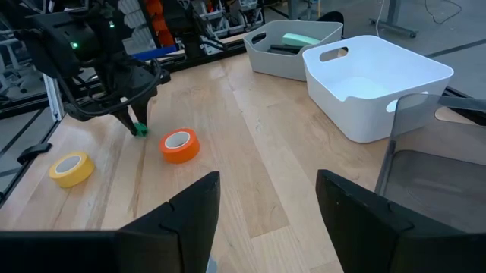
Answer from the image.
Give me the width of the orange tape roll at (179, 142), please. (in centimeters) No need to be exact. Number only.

6

